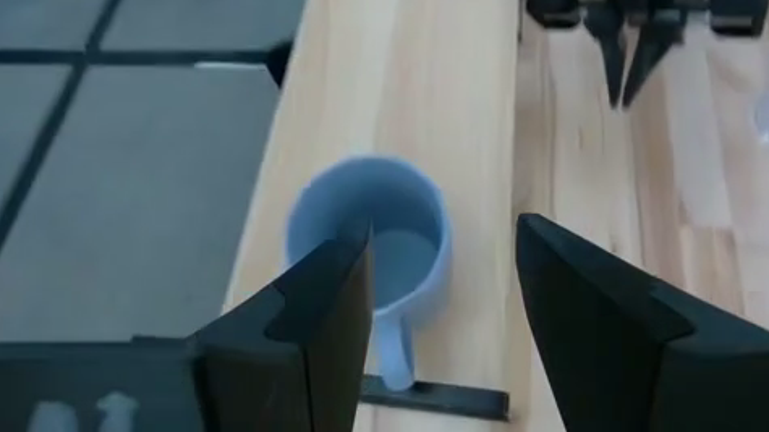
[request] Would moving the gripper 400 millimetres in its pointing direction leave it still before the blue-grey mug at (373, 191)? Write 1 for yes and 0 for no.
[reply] 0
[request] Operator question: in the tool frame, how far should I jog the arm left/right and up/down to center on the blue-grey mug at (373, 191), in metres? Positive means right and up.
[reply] -0.023, -0.079
